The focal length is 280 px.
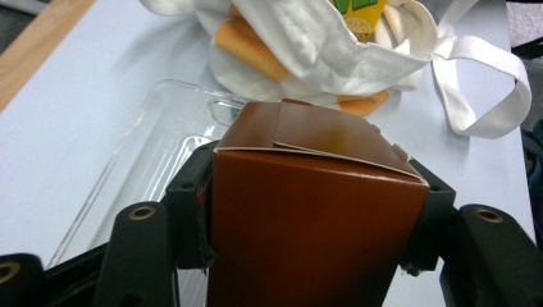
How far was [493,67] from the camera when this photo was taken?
20.8 cm

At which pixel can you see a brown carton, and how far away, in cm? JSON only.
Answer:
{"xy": [314, 211], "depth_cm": 7.3}

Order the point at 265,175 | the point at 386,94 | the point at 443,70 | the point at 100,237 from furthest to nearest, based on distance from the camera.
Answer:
the point at 443,70 > the point at 386,94 > the point at 100,237 > the point at 265,175

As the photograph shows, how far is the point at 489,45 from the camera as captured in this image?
0.698ft

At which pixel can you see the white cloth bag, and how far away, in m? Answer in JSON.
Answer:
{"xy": [333, 44], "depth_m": 0.175}

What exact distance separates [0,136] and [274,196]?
32.0 centimetres

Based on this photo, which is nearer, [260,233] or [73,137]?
[260,233]

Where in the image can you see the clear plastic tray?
(160, 147)

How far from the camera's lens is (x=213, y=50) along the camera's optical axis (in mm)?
253

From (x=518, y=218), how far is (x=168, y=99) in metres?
0.340

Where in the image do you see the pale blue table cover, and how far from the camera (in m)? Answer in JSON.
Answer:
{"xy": [77, 96], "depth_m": 0.282}

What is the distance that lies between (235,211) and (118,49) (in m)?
0.316

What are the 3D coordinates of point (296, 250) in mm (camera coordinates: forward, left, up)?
(78, -7, -27)

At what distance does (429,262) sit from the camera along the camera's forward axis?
8.1 centimetres

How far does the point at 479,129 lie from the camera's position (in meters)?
0.239

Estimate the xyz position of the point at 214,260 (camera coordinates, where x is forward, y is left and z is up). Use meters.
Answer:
(0.081, 0.017, -0.031)

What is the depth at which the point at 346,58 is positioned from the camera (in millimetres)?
175

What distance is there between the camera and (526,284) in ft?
0.169

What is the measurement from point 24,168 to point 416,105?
0.379 meters

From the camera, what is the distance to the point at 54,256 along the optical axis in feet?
0.710

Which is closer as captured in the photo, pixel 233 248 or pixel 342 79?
pixel 233 248
